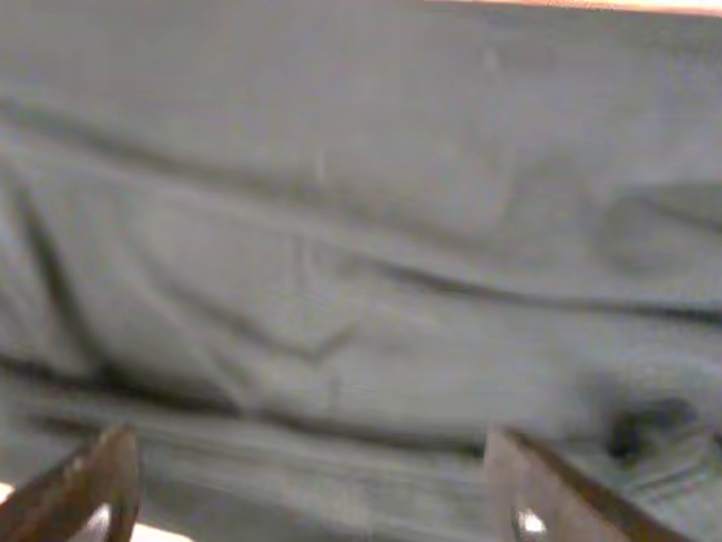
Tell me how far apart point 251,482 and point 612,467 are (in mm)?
168

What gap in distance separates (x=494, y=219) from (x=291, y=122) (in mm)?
99

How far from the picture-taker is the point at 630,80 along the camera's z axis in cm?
19.7

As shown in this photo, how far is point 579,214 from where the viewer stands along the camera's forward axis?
206 mm

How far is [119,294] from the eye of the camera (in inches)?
9.58

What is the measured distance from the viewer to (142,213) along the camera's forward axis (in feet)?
0.772

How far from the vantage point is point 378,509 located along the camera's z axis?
237 millimetres

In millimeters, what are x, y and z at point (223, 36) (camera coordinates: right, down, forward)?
(-63, -107, 218)

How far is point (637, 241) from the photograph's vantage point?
20.4 cm

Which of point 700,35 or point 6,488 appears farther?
point 6,488

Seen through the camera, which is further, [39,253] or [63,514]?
[39,253]

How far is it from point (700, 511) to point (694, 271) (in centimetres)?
10.1

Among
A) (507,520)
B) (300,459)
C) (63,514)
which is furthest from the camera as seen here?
(300,459)

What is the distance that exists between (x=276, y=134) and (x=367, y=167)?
0.045 m

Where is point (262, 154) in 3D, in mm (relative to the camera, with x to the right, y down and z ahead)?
(-46, -54, 222)

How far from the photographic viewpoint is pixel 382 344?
22.5 centimetres

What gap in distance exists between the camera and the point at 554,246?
20.9cm
